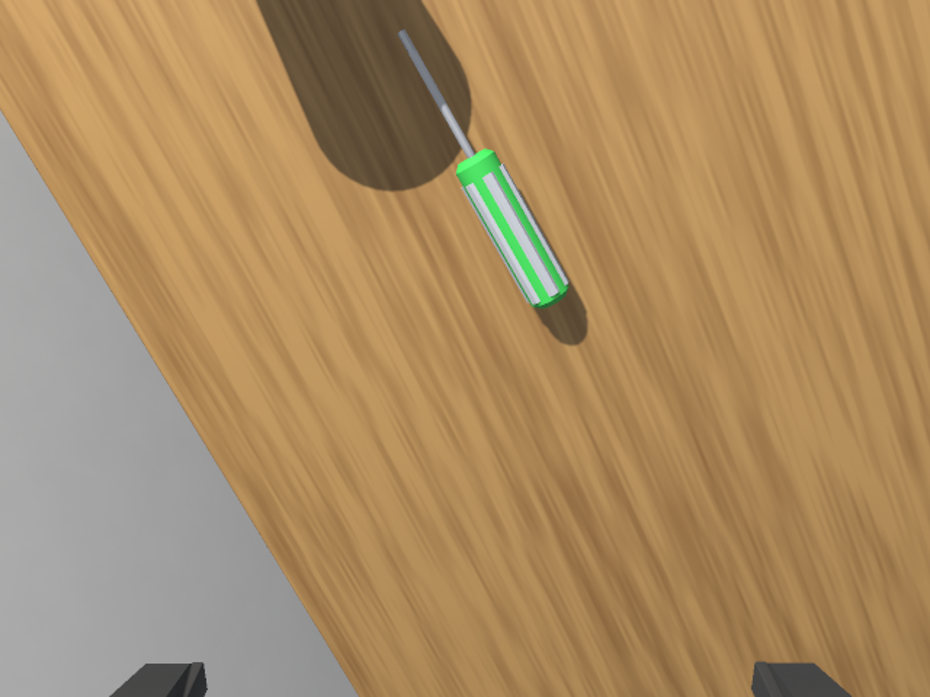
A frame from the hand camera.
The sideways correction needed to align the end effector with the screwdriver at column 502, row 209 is 12 mm right.
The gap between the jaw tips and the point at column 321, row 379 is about 312 mm.
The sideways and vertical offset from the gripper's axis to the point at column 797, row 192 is 149 mm right and 39 mm up.
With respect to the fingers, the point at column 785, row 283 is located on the right.
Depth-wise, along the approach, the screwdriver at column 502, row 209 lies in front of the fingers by 260 mm.
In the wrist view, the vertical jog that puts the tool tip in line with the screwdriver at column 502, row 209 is 32 mm up.
